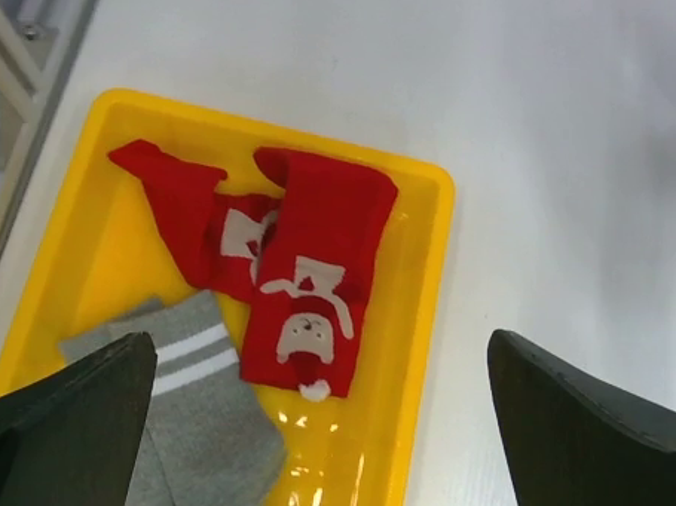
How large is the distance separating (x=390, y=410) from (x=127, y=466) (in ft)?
0.82

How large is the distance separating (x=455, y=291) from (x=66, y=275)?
27.4 cm

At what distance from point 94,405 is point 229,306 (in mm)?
299

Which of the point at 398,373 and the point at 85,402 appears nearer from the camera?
the point at 85,402

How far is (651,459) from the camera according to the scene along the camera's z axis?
0.08 m

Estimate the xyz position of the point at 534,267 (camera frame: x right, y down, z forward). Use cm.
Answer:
(15.1, 1.2, 45.3)

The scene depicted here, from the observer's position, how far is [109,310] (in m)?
0.40

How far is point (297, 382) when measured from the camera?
1.278ft

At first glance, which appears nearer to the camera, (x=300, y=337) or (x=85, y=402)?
(x=85, y=402)

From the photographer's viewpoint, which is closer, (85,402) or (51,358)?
(85,402)

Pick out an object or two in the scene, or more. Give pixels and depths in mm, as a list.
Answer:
- yellow tray (407, 420): 343 mm

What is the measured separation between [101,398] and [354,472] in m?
0.29

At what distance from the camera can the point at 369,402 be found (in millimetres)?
388

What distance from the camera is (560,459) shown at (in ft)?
0.34

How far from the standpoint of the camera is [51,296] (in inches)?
13.91

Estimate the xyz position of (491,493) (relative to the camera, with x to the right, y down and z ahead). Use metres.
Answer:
(0.106, 0.166, 0.398)

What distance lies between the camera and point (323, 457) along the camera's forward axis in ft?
1.26

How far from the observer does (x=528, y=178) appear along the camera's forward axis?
18.67 inches
